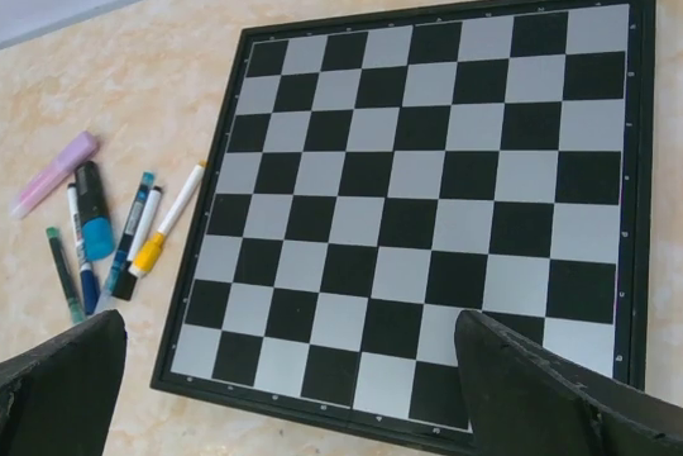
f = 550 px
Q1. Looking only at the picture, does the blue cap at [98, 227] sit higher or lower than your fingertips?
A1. higher

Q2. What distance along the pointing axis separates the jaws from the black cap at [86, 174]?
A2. 30.9 cm

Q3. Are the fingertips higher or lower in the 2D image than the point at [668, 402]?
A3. higher

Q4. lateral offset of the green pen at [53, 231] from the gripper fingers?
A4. left 23.8 cm

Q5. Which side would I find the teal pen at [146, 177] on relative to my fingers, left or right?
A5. left

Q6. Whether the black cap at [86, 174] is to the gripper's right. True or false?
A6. false

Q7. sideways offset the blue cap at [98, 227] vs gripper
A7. left 18.2 cm

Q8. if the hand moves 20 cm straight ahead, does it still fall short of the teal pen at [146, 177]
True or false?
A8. true

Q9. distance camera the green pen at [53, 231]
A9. 52.6 cm

